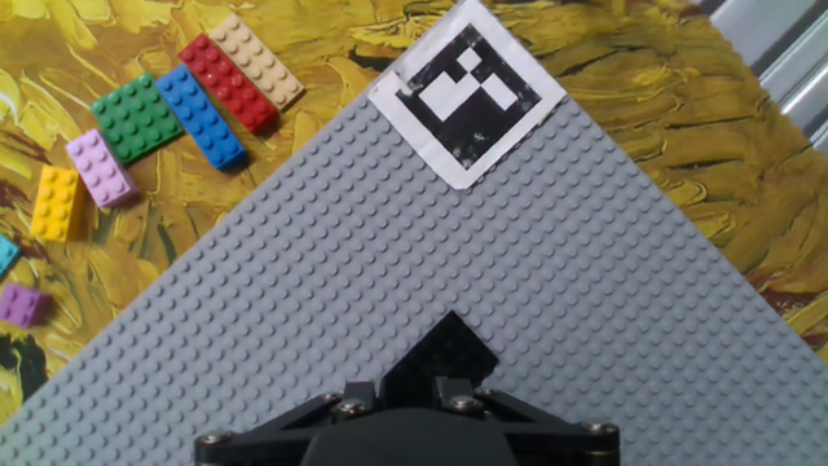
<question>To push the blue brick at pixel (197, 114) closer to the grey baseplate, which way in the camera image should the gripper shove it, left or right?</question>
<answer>Right.</answer>
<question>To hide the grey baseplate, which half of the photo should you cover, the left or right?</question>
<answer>Right.</answer>
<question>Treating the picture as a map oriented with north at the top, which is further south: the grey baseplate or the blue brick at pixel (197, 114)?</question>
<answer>The grey baseplate.</answer>
